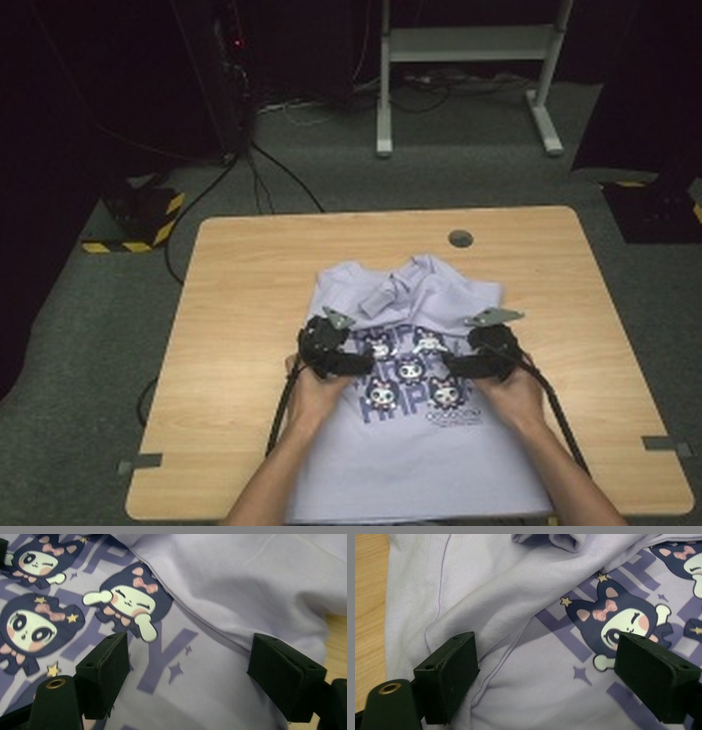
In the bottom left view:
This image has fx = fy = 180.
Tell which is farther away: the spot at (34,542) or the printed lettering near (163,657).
the spot at (34,542)
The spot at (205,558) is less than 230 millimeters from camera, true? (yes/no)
yes
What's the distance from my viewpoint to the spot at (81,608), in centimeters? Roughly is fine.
13 centimeters
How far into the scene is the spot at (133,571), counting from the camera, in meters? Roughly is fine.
0.14 meters
